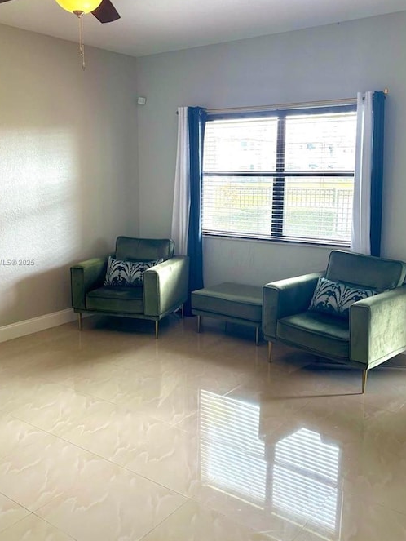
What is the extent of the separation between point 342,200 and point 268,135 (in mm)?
948

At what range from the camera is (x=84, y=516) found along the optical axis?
2.33 meters

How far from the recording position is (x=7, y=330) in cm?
466

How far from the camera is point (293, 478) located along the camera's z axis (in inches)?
105

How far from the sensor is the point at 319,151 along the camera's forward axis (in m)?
4.60

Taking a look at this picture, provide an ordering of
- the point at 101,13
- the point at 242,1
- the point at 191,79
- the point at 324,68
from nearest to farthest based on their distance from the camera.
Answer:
1. the point at 101,13
2. the point at 242,1
3. the point at 324,68
4. the point at 191,79

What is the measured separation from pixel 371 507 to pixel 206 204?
3.51 metres

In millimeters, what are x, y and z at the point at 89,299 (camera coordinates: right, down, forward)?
(-1048, 270, 4805)

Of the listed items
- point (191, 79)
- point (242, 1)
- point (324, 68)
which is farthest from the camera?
point (191, 79)

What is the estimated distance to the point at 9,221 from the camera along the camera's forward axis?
180 inches

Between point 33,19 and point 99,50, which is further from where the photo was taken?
point 99,50

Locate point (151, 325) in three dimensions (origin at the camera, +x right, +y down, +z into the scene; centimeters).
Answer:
(-51, 54, 516)

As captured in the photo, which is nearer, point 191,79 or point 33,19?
point 33,19

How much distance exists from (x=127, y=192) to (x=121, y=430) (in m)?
3.21

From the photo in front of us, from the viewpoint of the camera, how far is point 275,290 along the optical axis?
402 centimetres

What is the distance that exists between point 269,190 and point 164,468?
9.81 feet

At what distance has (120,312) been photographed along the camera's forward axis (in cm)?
474

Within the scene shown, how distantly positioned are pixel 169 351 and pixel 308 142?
2.19m

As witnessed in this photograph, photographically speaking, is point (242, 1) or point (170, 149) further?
point (170, 149)

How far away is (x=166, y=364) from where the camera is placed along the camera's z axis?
414 cm

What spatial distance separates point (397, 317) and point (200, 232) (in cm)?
224

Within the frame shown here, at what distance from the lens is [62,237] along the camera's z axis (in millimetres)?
5061

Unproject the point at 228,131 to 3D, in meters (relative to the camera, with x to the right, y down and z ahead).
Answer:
(0.25, -1.36, 5.13)
